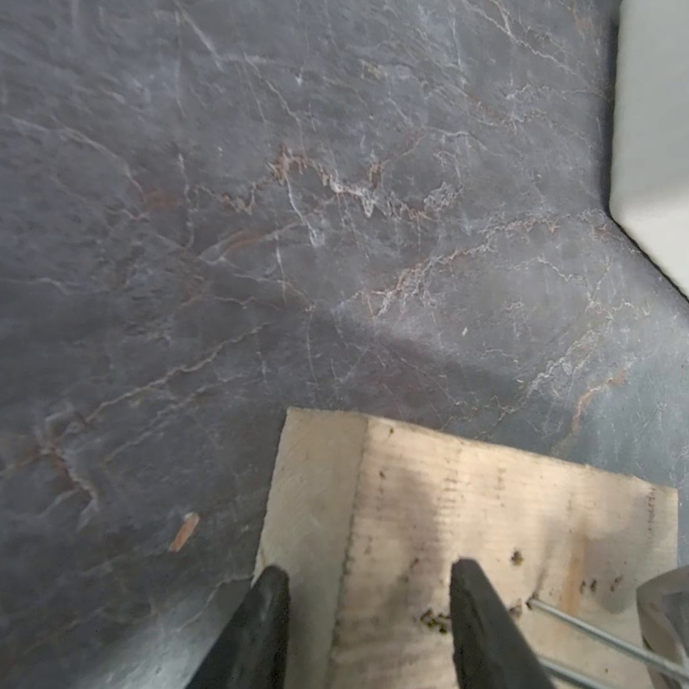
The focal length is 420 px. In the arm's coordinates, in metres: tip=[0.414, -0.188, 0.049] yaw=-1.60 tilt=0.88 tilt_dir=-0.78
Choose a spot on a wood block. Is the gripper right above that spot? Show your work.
Wood block: pixel (491, 500)
Spot straight below the gripper: (367, 589)
Gap right in the picture ~ 0.041 m
Gap up in the picture ~ 0.014 m
Picture right, in the arm's axes = (cos(yaw), sin(yaw)) = (cos(-1.60), sin(-1.60)) = (-0.029, -1.000)
Picture up, in the arm's axes = (-sin(yaw), cos(yaw)) = (1.000, -0.029)
Move = gap right * picture right + gap up * picture up = 0.041 * (-0.029, -1.000) + 0.014 * (1.000, -0.029) = (0.013, -0.041) m
Target = tip + move = (0.414, -0.188) + (0.013, -0.041) = (0.427, -0.229) m
Distance to move = sqrt(0.013**2 + (-0.041)**2) = 0.043 m
Lined up (within 0.02 m)? 0.043 >= 0.02, so no
